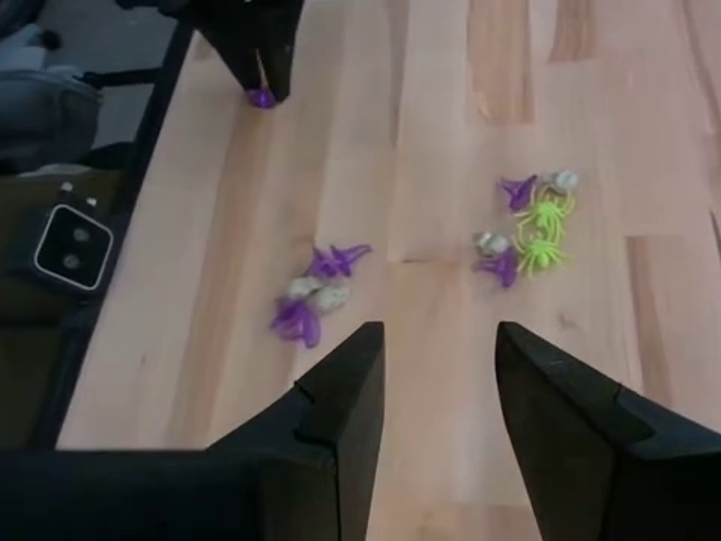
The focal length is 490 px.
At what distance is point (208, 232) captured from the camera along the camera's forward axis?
1.078ft

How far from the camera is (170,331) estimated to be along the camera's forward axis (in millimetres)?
305

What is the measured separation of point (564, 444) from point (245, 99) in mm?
356

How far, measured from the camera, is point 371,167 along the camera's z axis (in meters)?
0.312

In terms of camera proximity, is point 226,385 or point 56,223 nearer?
point 226,385

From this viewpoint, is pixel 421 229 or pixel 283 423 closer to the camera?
pixel 283 423

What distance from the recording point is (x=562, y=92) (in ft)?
0.963

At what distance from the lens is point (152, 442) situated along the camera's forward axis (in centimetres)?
27.9

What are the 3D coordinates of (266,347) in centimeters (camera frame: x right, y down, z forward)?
(-5.2, 4.4, 28.2)

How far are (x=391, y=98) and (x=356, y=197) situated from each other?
0.262ft

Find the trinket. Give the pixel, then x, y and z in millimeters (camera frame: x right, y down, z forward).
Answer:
[260, 98], at (-71, -125, 361)

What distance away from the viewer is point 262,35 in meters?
0.313

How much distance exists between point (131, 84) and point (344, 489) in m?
2.047

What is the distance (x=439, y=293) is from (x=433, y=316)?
0.013m

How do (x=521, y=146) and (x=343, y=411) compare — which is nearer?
(x=343, y=411)

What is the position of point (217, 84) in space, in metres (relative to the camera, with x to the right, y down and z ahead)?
(-0.110, -0.144, 0.387)

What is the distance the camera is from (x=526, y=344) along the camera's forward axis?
9.0 cm

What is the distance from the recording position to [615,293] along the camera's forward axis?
236 millimetres
